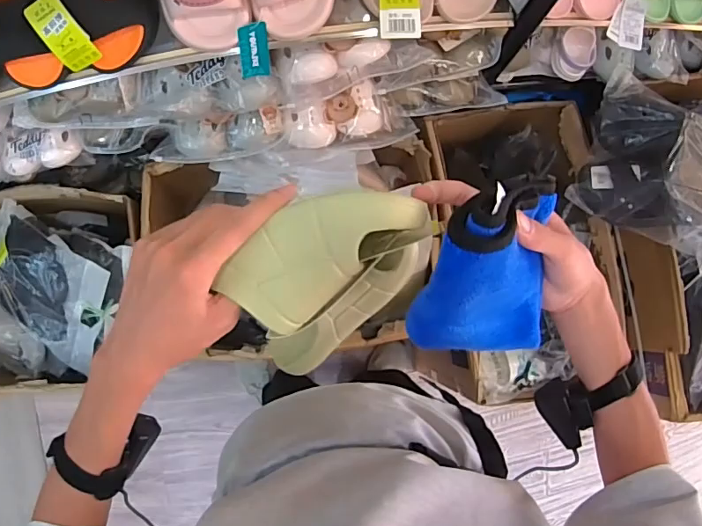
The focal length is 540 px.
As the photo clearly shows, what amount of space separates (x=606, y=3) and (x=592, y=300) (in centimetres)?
55.8

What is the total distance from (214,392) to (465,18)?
1256mm

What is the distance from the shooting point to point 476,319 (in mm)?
396

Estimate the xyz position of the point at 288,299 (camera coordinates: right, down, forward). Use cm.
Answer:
(-4.2, 2.5, 36.8)

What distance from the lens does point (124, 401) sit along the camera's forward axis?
36.3 cm

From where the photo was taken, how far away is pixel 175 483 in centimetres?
145.0

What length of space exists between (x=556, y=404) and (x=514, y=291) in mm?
135

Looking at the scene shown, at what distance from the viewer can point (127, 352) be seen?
0.350 meters

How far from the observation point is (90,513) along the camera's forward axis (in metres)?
0.385

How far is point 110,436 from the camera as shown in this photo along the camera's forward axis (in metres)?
0.370

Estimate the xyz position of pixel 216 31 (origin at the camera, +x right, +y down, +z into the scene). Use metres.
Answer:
(-0.168, -0.308, 0.655)

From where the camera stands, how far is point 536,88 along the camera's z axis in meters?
1.064

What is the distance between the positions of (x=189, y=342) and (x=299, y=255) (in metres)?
0.097

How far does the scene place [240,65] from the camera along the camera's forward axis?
0.726 m

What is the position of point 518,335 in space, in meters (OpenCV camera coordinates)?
(0.137, 0.058, 0.423)

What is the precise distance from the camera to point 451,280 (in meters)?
0.354

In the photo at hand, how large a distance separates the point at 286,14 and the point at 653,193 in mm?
653
